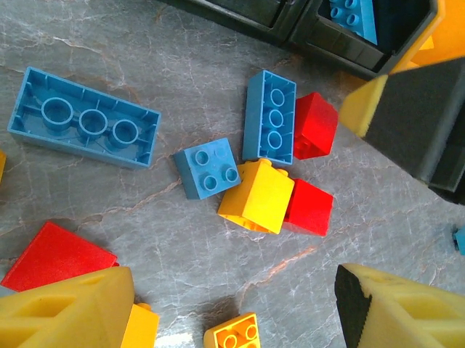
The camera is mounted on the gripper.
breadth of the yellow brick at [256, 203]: 1.4 inches
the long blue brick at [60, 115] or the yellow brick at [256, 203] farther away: The yellow brick
